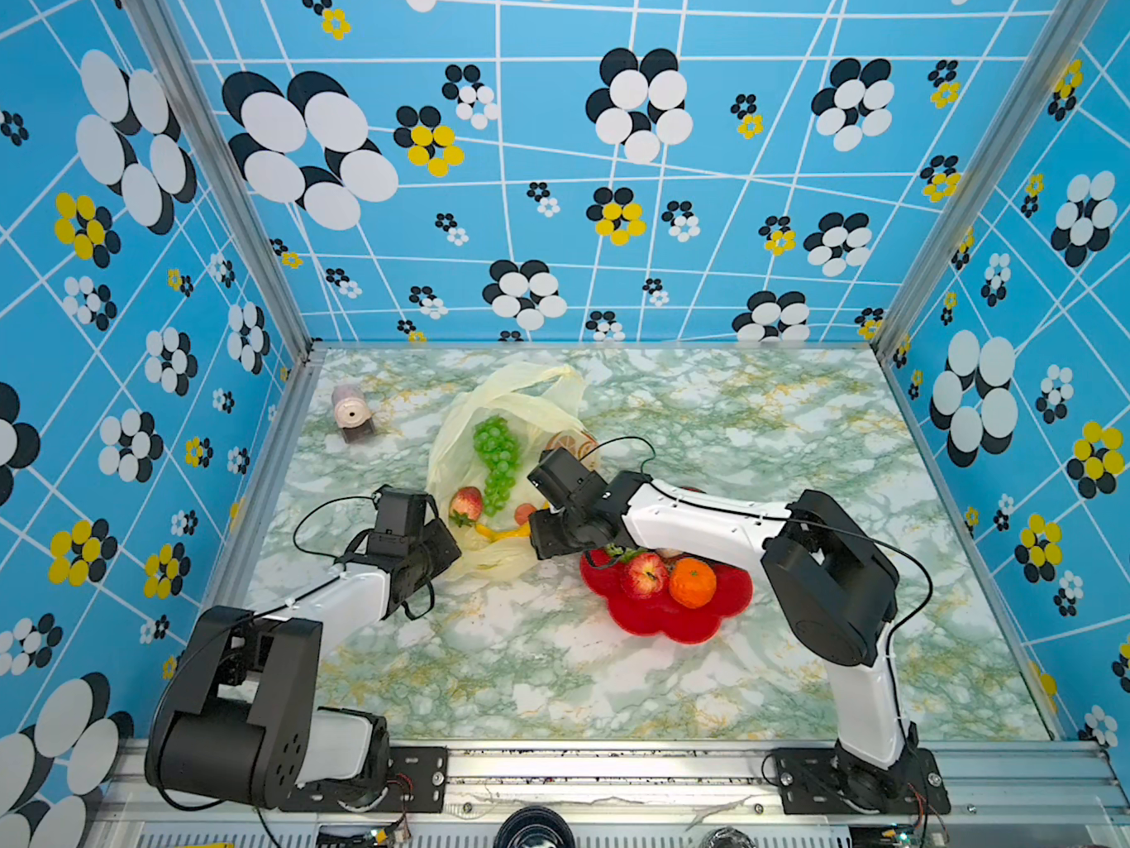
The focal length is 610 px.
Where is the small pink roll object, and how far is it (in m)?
(350, 406), 1.022 m
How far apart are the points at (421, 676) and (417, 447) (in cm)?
38.7
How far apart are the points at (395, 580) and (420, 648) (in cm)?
23.6
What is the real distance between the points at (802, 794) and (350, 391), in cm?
86.9
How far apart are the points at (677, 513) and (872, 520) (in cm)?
53.4
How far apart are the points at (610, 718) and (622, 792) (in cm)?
8.2
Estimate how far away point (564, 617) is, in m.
0.884
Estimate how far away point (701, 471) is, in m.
1.044
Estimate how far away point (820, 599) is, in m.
0.499
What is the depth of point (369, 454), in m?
1.062
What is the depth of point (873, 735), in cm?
61.2
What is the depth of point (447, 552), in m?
0.842
